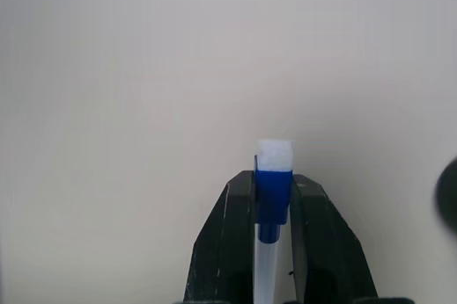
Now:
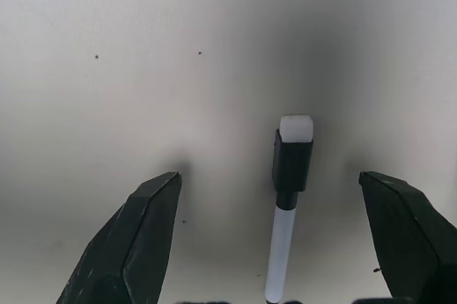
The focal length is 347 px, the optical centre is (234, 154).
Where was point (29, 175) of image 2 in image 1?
[168, 284]
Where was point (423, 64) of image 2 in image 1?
[389, 170]
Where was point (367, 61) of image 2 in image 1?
[356, 175]
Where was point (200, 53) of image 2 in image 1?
hidden
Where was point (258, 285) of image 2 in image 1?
out of view
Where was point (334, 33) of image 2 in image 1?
[332, 165]
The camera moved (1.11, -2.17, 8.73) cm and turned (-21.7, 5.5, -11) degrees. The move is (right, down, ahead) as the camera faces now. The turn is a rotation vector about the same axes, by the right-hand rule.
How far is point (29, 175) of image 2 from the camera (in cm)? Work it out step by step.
Match in image 1: (168, 284)
Lens distortion: small
Without the rotation = (168, 284) rotated by (21.7, -5.5, 11) degrees = (127, 132)
Shift in x = 127 - 29 = 98 px
Pixels from centre = 127 - 234 = -107 px
Depth = (focal length * move right - pixels from centre * move ahead) / shift = (347 * 1.11 - (-107) * 8.73) / 98 = (385.17 - (-934.11)) / 98 = 1319.28 / 98 = 13.5 cm
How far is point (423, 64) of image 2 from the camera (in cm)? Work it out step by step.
Match in image 1: (389, 170)
Lens distortion: small
Without the rotation = (389, 170) rotated by (21.7, -5.5, 11) degrees = (363, 64)
Shift in x = 363 - 423 = -60 px
Pixels from centre = 363 - 234 = 129 px
Depth = (focal length * move right - pixels from centre * move ahead) / shift = (347 * 1.11 - 129 * 8.73) / (-60) = (385.17 - 1126.17) / (-60) = -741 / (-60) = 12.3 cm
